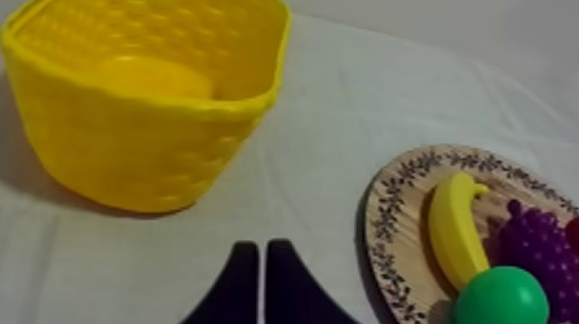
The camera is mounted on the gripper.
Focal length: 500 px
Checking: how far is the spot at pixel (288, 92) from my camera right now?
0.535 m

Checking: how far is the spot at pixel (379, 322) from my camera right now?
0.345 m

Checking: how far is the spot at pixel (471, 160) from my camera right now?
0.522 m

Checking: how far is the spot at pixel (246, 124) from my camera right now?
0.310 m

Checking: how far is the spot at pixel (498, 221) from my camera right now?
0.473 m

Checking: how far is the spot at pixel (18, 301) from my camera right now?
0.268 m

